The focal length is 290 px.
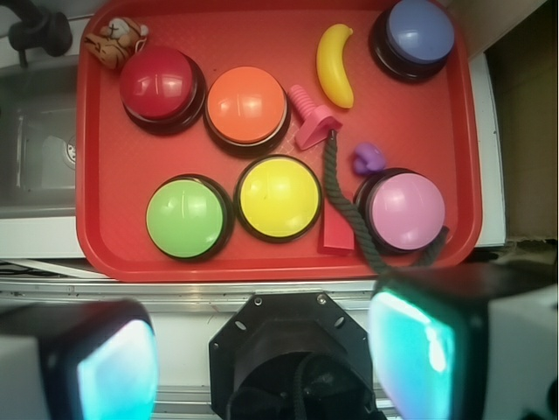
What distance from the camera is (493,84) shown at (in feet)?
1.017

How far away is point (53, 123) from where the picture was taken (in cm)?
30.5

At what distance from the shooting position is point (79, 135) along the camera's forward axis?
0.288m

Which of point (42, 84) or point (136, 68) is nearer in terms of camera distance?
point (136, 68)

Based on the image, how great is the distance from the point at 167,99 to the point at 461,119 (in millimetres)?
298

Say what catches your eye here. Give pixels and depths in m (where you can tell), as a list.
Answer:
- green rope (341, 197)
- purple button (408, 212): 0.261 m
- purple mushroom toy (368, 157): 0.268 m

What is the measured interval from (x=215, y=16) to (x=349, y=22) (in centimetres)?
14.5

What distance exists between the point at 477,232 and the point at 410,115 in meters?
0.137

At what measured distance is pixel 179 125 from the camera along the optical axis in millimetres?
287

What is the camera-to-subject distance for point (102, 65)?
0.299 meters

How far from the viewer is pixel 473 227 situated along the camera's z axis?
0.280 m

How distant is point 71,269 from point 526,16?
0.493 meters

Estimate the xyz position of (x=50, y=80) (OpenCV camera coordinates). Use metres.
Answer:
(-0.246, -0.152, 0.307)

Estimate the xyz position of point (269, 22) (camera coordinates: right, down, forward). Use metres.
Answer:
(0.004, -0.205, 0.298)

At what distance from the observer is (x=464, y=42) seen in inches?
11.28

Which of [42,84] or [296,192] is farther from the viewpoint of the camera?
[42,84]

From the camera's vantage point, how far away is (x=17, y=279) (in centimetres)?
29.8
